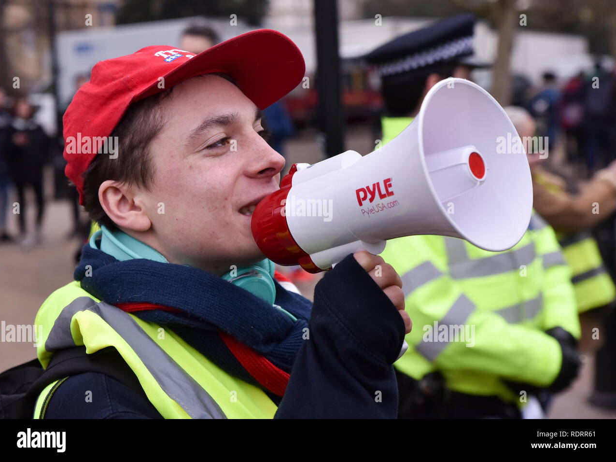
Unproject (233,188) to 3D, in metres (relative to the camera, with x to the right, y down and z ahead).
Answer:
(-0.17, -0.09, 1.57)

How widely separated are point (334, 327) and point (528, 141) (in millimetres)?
2498

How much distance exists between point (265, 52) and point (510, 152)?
0.67 meters

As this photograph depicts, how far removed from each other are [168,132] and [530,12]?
89.2 ft

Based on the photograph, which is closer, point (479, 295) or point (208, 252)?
point (208, 252)

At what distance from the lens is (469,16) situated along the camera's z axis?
3033 mm

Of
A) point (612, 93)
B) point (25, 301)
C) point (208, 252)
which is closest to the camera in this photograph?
point (208, 252)

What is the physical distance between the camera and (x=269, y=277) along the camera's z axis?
171 cm

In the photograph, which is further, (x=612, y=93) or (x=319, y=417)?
(x=612, y=93)

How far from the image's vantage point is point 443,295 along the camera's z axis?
2.55 m

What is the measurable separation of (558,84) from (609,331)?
1883cm

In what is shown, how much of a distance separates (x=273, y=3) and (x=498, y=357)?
3019 centimetres

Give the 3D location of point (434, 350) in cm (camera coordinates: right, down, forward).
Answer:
(45, 43, 255)

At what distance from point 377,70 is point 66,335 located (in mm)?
2068

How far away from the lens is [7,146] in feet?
32.7

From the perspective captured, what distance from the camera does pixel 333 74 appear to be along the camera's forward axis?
118 inches

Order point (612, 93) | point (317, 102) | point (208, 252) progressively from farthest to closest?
1. point (612, 93)
2. point (317, 102)
3. point (208, 252)

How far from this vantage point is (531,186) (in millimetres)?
1507

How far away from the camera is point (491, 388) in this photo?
2.68m

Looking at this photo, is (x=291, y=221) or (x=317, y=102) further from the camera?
(x=317, y=102)

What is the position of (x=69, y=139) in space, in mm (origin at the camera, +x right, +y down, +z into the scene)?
(-575, -221, 1708)

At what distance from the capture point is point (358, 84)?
24613mm
